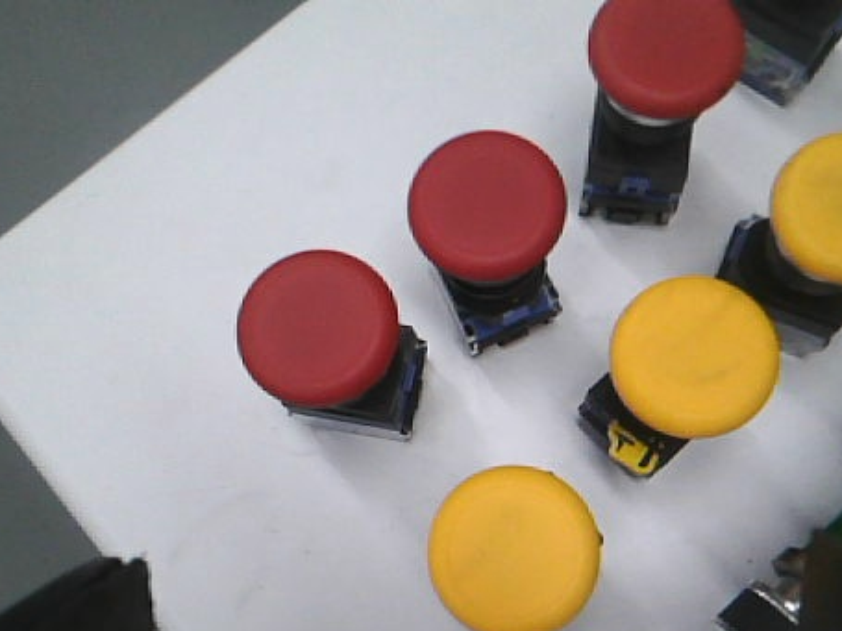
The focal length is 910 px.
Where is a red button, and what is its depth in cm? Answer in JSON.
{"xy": [487, 202], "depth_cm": 21.6}
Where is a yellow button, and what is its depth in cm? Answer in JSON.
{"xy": [513, 541], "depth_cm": 19.7}
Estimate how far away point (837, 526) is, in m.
0.21
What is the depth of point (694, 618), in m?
0.26
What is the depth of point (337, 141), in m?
0.30
